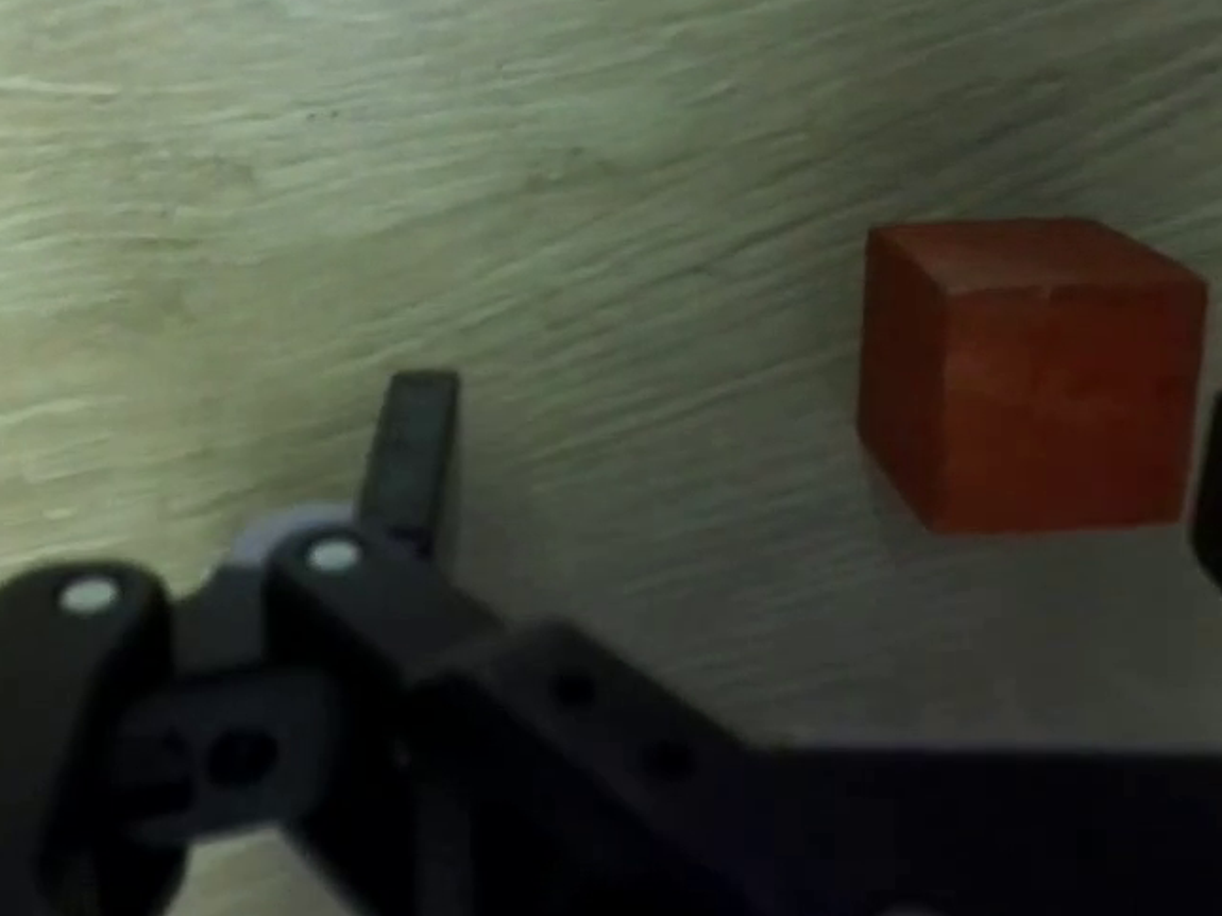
How wide is the orange cube from the gripper's point of view in metres? Round it.

About 0.05 m.

